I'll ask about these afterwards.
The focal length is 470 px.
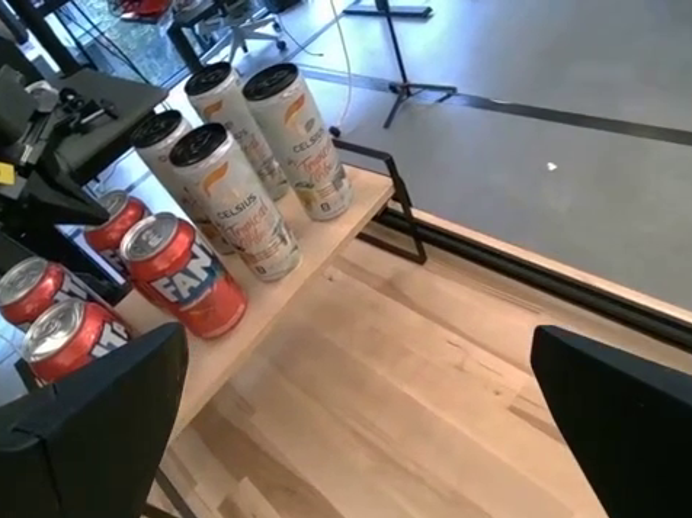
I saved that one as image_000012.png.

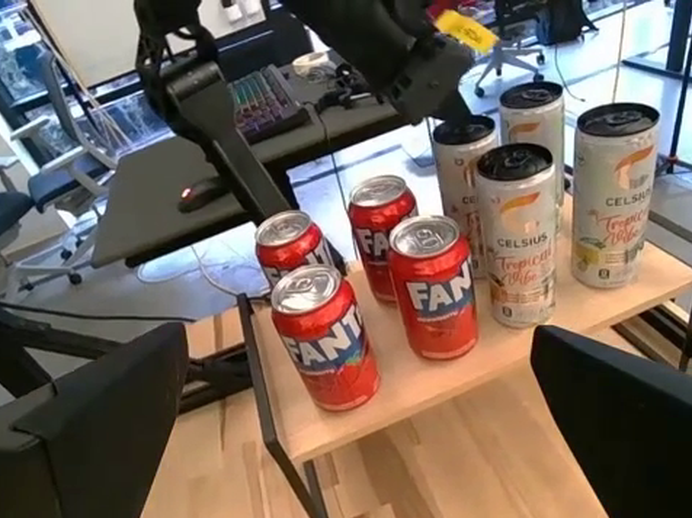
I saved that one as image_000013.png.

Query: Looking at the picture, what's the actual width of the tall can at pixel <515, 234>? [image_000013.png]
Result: 5.6 centimeters
